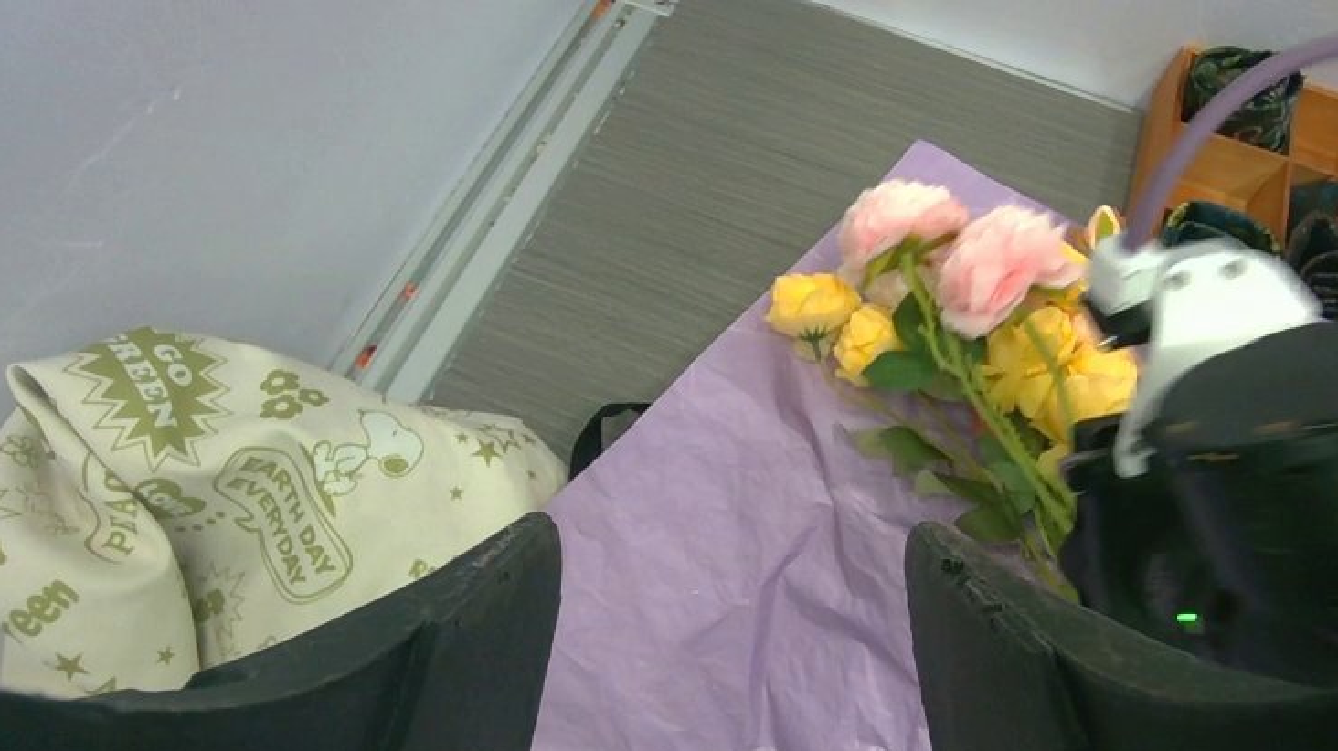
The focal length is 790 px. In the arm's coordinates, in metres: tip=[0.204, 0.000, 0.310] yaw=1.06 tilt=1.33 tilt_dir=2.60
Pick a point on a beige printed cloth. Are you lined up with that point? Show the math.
Beige printed cloth: pixel (211, 494)
Going straight down, the gripper lands at: (682, 705)
Offset right in the image ~ -0.202 m
Offset up in the image ~ 0.077 m
Image right, in the arm's axes = (cos(yaw), sin(yaw)) = (cos(1.06), sin(1.06)) = (0.489, 0.872)
Image up, in the arm's axes = (-sin(yaw), cos(yaw)) = (-0.872, 0.489)
Move = offset right * image right + offset up * image up = -0.202 * (0.489, 0.872) + 0.077 * (-0.872, 0.489) = (-0.166, -0.138) m
Goal = tip + move = (0.204, 0.000) + (-0.166, -0.138) = (0.038, -0.138) m
Distance to move = sqrt((-0.166)**2 + (-0.138)**2) = 0.216 m
Lined up (within 0.02 m)? 0.216 >= 0.02, so no
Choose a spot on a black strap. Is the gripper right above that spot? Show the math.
Black strap: pixel (589, 448)
Going straight down, the gripper lands at: (682, 705)
Offset right in the image ~ -0.055 m
Offset up in the image ~ 0.142 m
Image right, in the arm's axes = (cos(yaw), sin(yaw)) = (cos(1.06), sin(1.06)) = (0.489, 0.872)
Image up, in the arm's axes = (-sin(yaw), cos(yaw)) = (-0.872, 0.489)
Move = offset right * image right + offset up * image up = -0.055 * (0.489, 0.872) + 0.142 * (-0.872, 0.489) = (-0.151, 0.021) m
Goal = tip + move = (0.204, 0.000) + (-0.151, 0.021) = (0.053, 0.021) m
Distance to move = sqrt((-0.151)**2 + 0.021**2) = 0.152 m
Lined up (within 0.02 m)? 0.152 >= 0.02, so no
